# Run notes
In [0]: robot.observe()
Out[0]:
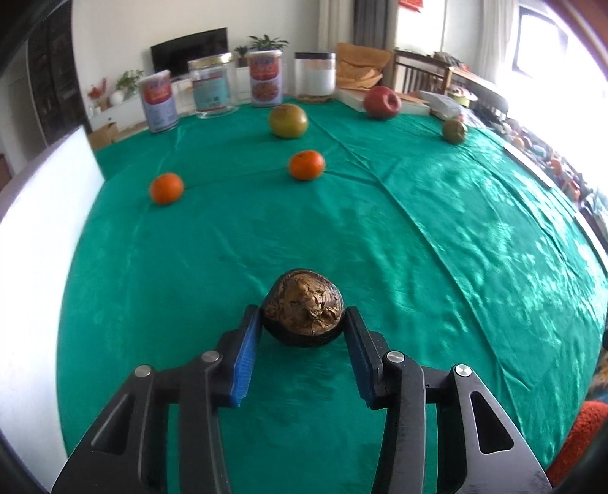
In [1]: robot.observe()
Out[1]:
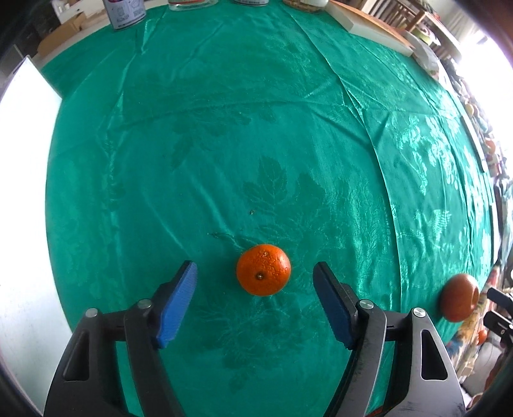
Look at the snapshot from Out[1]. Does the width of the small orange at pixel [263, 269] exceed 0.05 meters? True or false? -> false
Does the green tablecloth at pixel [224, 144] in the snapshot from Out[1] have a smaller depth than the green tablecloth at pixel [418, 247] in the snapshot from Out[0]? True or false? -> true
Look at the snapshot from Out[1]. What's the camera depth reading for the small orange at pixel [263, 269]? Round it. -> about 0.11 meters
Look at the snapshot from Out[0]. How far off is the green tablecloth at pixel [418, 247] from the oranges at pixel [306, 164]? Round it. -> about 0.13 meters
